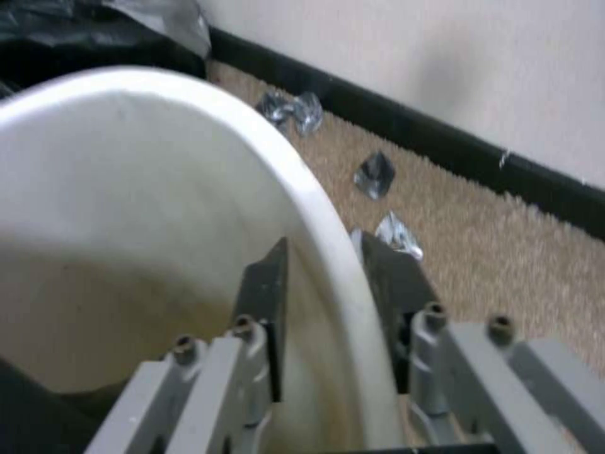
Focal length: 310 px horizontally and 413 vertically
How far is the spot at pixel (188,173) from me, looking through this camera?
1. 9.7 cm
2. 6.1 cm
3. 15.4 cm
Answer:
3
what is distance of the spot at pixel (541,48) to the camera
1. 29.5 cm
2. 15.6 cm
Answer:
1
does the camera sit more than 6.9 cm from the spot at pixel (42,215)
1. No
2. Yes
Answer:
2
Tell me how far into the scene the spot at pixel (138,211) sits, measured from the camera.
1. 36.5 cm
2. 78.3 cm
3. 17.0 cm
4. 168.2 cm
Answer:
3
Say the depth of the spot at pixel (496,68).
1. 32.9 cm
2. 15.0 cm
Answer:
1
